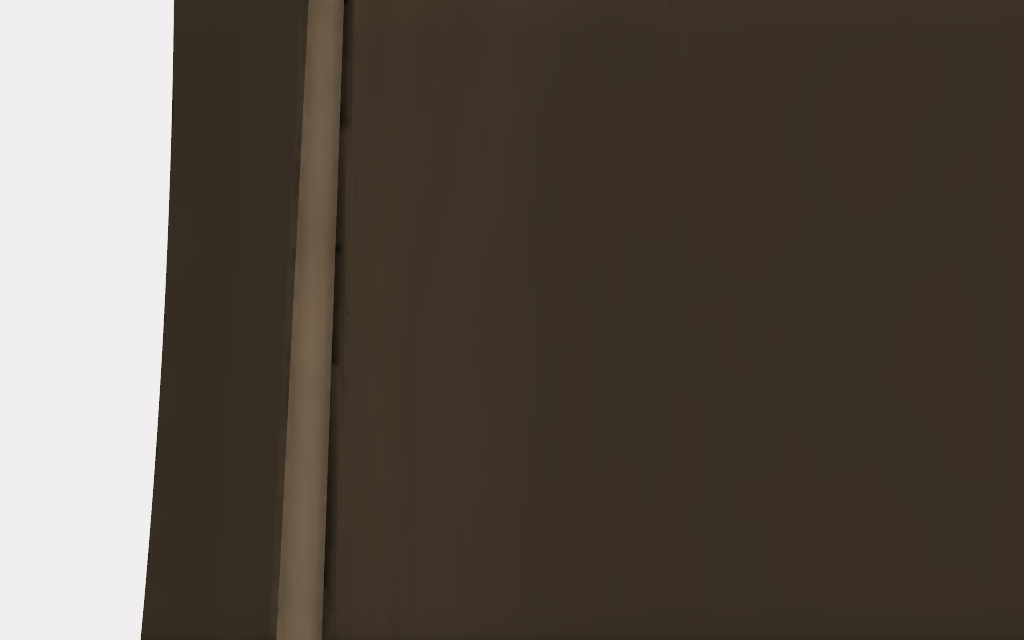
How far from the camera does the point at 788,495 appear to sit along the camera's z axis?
0.132 m

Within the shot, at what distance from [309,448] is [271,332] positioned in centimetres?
155.1

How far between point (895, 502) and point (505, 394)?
0.205m

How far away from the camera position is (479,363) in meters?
0.353

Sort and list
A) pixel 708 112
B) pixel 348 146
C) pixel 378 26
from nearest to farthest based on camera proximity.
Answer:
pixel 708 112
pixel 378 26
pixel 348 146

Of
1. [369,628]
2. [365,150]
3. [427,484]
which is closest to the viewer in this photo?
[427,484]

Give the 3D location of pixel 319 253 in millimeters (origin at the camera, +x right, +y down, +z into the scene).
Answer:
(-351, -121, 1742)

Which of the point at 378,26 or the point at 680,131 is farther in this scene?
the point at 378,26

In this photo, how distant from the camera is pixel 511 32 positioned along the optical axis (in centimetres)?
32.6

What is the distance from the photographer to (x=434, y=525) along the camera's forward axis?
439mm

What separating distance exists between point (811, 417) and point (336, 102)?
5.993 ft

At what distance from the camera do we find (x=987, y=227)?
0.316 ft

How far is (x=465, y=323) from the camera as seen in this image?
386mm

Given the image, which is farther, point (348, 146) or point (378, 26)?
point (348, 146)

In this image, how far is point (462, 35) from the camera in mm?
429

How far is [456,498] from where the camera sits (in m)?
0.386

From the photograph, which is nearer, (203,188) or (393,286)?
(203,188)

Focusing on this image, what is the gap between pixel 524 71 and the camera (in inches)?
11.96

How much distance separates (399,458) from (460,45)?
0.265 m

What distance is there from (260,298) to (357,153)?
1162mm

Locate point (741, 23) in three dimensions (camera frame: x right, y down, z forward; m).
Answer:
(0.037, -0.048, 0.153)

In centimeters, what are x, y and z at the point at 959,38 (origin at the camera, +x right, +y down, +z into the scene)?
(4.8, -3.0, 10.2)
